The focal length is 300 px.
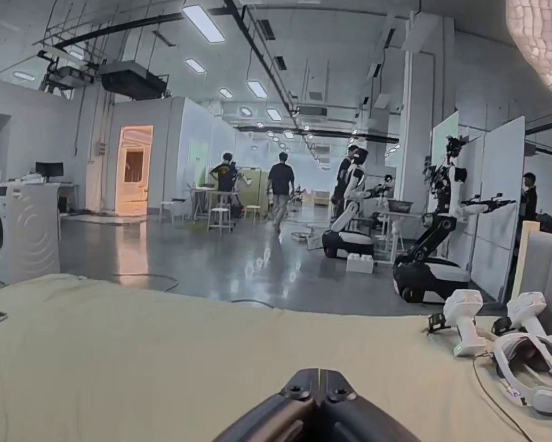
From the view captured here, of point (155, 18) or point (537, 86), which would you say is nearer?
point (155, 18)

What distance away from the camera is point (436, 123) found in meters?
5.30

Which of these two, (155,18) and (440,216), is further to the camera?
(155,18)

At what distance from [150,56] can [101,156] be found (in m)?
2.63

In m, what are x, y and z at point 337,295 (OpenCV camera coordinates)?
(0.549, 0.670, 2.627)

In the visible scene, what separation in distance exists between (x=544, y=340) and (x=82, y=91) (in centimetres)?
870.0

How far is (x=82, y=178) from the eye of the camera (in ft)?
20.81

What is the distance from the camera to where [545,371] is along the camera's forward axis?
49.3cm

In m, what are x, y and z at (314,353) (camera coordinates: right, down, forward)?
(0.093, 0.337, 0.718)

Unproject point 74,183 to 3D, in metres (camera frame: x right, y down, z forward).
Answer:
(-4.881, -0.937, 6.331)

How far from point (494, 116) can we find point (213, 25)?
6008mm

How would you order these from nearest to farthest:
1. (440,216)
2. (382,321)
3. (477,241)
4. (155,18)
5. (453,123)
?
(382,321), (440,216), (477,241), (453,123), (155,18)

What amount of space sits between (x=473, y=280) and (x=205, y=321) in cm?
311.1

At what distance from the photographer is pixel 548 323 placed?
25.40 inches

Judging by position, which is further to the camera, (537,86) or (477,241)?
(537,86)

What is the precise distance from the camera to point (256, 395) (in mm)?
541

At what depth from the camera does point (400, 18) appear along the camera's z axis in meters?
4.89

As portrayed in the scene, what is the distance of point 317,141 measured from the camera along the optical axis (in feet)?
22.17

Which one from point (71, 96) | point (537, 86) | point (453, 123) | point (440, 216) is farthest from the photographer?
point (71, 96)

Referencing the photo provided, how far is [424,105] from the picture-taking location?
17.409ft

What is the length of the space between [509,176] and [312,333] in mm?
2527

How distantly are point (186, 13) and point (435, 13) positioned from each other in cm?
469.7

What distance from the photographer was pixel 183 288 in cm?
259.5
